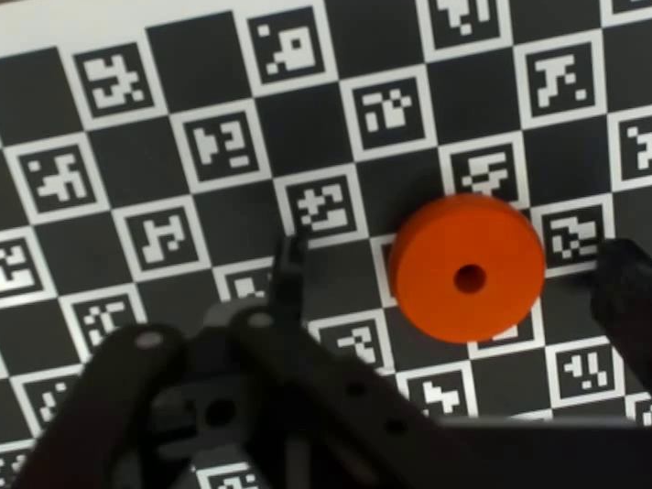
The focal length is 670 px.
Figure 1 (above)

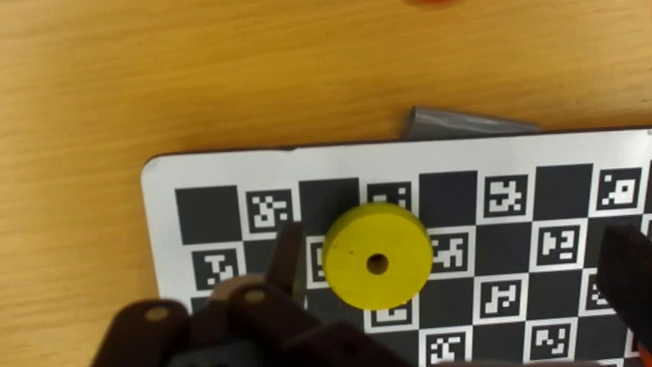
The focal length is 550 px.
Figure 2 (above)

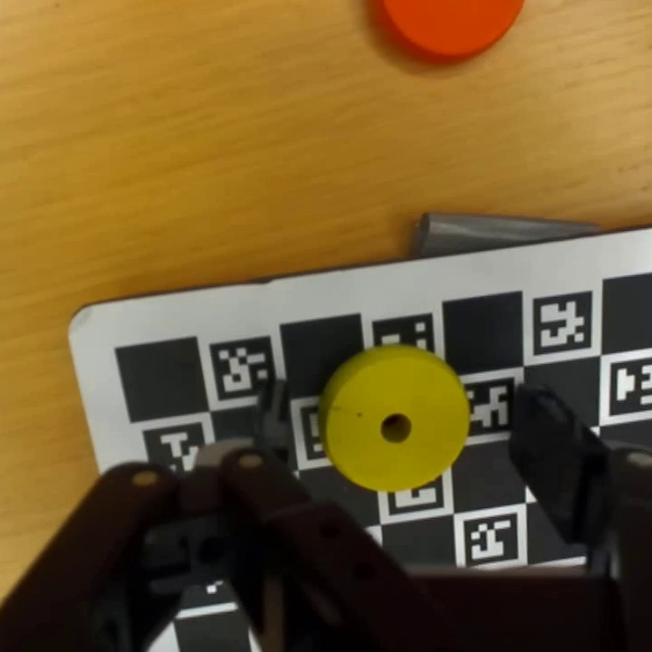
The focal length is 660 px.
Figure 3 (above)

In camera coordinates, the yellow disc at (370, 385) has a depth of 15.7cm.
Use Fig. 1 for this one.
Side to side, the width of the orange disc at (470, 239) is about 3.6cm.
